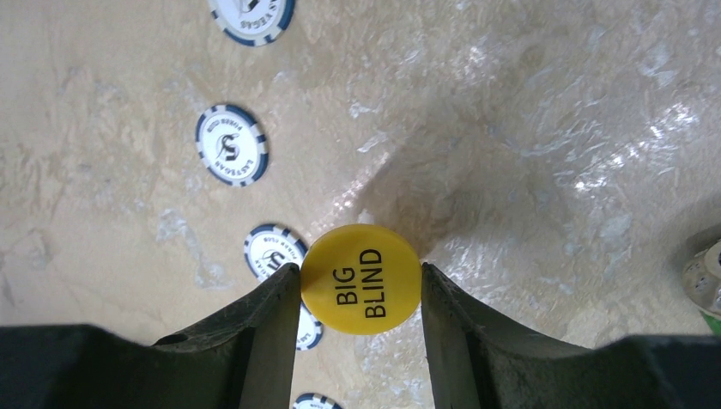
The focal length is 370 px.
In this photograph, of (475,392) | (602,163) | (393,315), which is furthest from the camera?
(393,315)

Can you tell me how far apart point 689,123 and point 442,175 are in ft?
0.265

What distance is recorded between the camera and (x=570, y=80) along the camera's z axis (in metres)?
0.123

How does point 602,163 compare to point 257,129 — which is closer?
point 602,163

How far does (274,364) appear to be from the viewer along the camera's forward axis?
9.1cm

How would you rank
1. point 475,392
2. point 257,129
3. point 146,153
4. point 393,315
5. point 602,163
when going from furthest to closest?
point 146,153 > point 257,129 > point 393,315 > point 602,163 > point 475,392

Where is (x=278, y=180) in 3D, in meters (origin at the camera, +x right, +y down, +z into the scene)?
(-0.039, -0.011, 0.180)

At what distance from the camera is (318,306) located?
149 mm

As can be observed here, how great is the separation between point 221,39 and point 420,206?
112 mm

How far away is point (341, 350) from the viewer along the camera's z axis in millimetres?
210

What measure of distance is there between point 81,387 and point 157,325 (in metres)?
0.270

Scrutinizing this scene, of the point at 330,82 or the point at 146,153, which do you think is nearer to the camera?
the point at 330,82

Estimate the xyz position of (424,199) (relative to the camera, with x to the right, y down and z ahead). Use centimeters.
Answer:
(2.7, -0.2, 15.7)

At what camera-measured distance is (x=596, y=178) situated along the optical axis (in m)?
0.131

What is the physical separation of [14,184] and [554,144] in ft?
1.099

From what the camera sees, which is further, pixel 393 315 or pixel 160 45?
pixel 160 45

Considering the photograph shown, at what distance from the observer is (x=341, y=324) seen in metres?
0.152

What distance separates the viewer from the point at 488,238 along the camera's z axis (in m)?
0.154

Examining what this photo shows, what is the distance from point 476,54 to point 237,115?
0.348 feet

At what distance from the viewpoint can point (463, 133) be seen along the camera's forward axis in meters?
0.141

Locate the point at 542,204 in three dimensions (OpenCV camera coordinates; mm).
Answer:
(70, 0, 141)

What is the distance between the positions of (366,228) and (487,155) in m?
0.054

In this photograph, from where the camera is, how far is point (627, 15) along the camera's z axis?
0.111 metres
